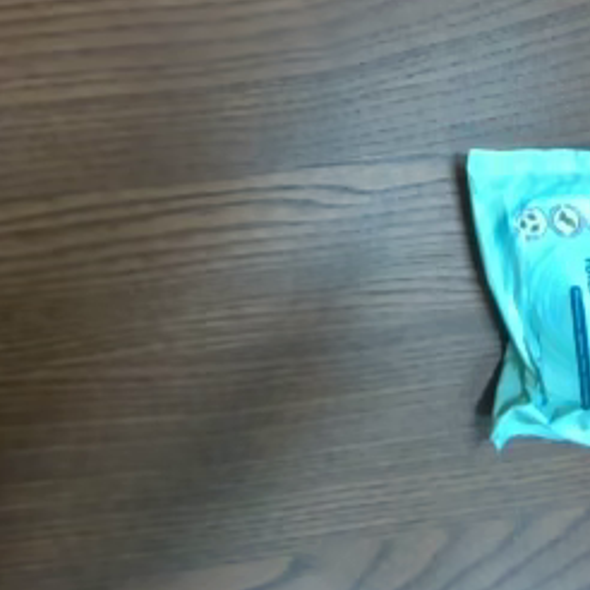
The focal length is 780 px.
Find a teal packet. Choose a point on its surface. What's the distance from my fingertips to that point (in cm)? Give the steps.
Where the fingertips would meet: at (356, 481), depth ≈ 9.5 cm
Teal packet: at (564, 202), depth ≈ 32.4 cm
Forward = object depth - fingertip depth = 32.4 - 9.5 = 22.9 cm
Right of the fingertips ≈ 8.4 cm
Down from the fingertips ≈ -3.5 cm
Total distance = √(forward² + right² + down²) = √(22.9² + 8.4² + (-3.5)²) = 24.6 cm
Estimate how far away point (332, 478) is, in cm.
33.3
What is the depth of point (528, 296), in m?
0.322
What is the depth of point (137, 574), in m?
0.323
